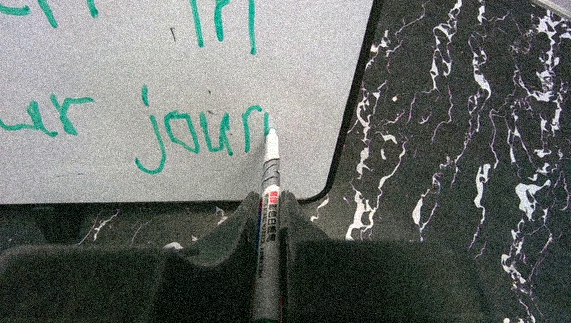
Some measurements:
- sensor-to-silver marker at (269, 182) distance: 14.9 cm
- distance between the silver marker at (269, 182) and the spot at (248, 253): 5.9 cm
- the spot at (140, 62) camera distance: 15.6 cm
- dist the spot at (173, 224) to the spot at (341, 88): 17.1 cm
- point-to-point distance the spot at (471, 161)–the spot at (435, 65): 11.9 cm
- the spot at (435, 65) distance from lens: 33.8 cm
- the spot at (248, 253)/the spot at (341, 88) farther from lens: The spot at (341, 88)
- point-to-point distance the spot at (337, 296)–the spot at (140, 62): 16.6 cm
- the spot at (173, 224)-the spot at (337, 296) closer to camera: The spot at (337, 296)
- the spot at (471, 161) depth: 30.7 cm
